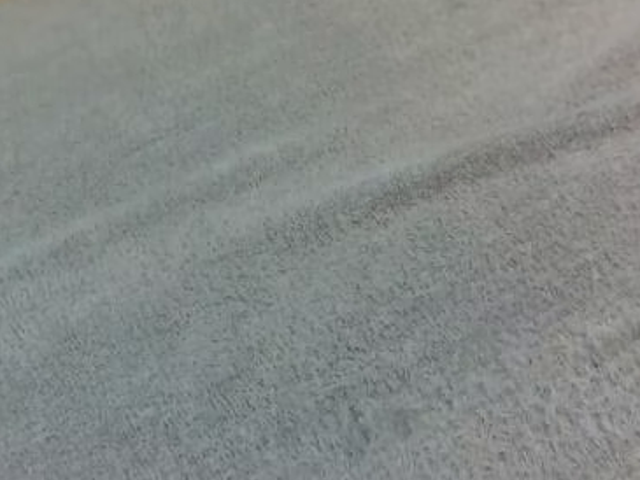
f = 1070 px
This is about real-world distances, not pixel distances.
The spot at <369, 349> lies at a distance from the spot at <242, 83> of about 0.178m.
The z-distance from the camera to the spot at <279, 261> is 0.411m.
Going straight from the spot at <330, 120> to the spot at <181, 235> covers 0.095m.
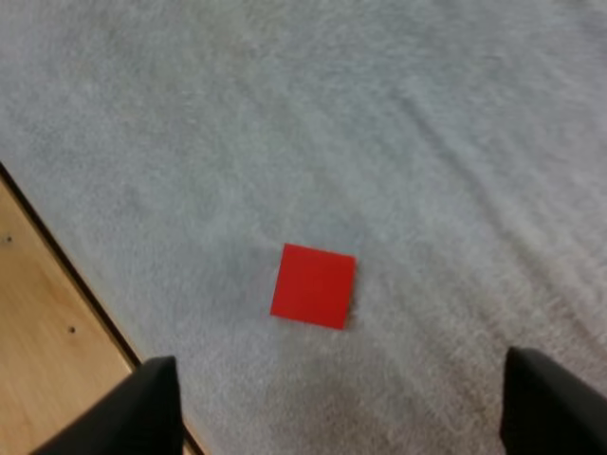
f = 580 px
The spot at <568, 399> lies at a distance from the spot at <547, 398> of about 0.004m.
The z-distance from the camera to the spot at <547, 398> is 0.089m.
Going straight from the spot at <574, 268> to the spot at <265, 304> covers 0.174m.
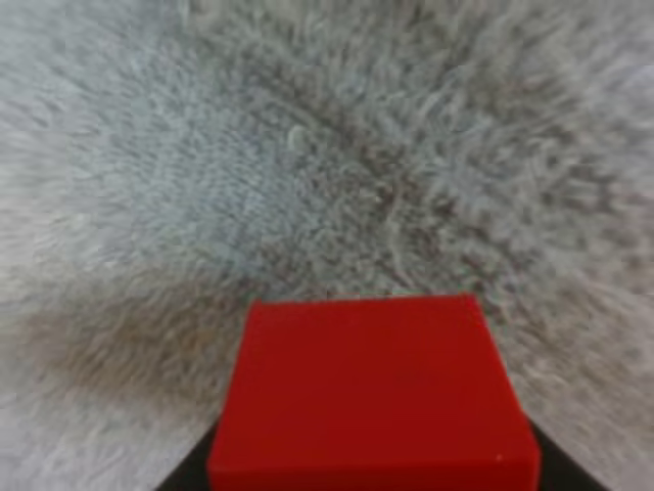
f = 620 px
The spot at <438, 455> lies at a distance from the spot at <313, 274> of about 0.052m.
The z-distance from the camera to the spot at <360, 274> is 0.126m.
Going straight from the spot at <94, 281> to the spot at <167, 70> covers 0.047m.
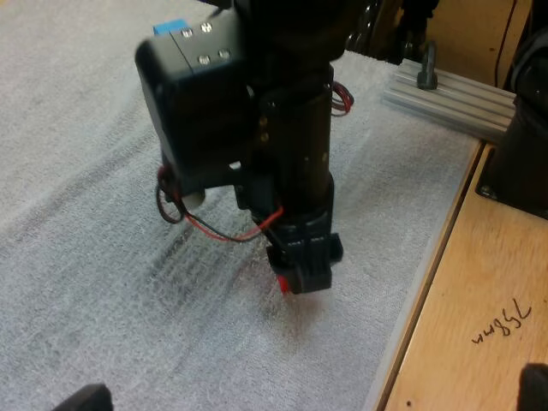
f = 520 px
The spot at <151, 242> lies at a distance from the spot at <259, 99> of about 0.219m.
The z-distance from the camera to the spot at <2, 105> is 0.499m.
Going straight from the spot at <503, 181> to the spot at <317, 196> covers 0.274m.
